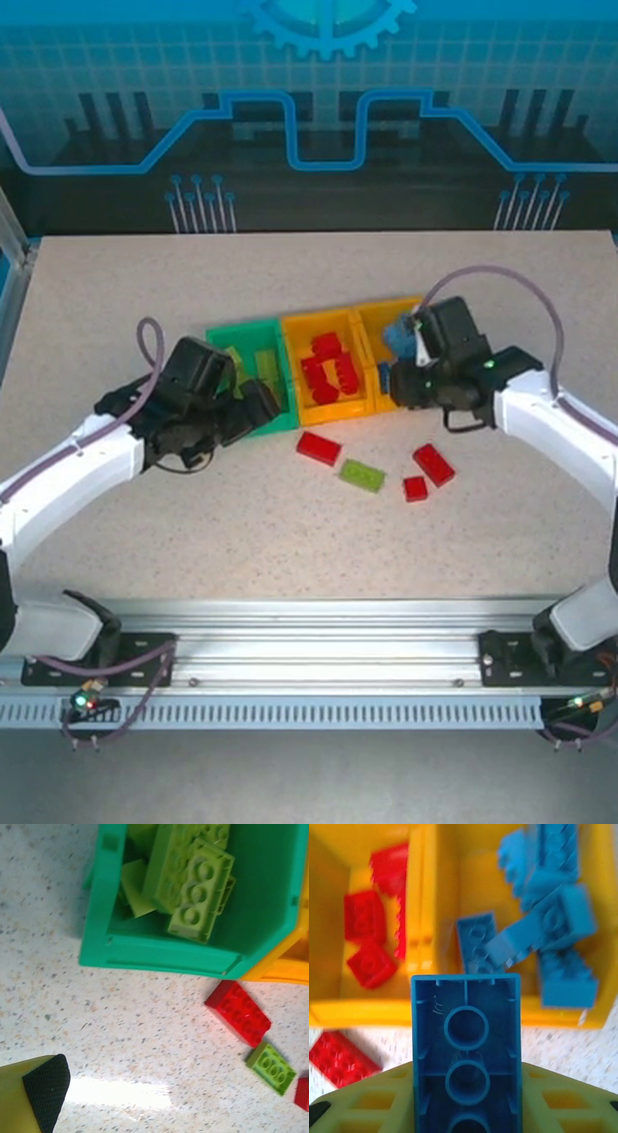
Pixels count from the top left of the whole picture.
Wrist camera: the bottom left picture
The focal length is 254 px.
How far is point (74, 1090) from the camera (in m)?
0.18
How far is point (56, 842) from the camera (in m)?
0.16
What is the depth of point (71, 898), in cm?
17.0
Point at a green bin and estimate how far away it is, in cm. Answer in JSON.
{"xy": [160, 948], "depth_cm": 15.6}
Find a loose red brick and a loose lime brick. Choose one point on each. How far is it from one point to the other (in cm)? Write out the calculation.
Loose red brick: at (237, 1014), depth ~ 22.2 cm
Loose lime brick: at (271, 1066), depth ~ 26.1 cm
Difference across the image ~ 7.5 cm
Depth difference = 26.1 - 22.2 = 3.9 cm
Total distance = sqrt(difference across the image**2 + depth difference**2) = sqrt(7.5**2 + 3.9**2) = 8.5 cm
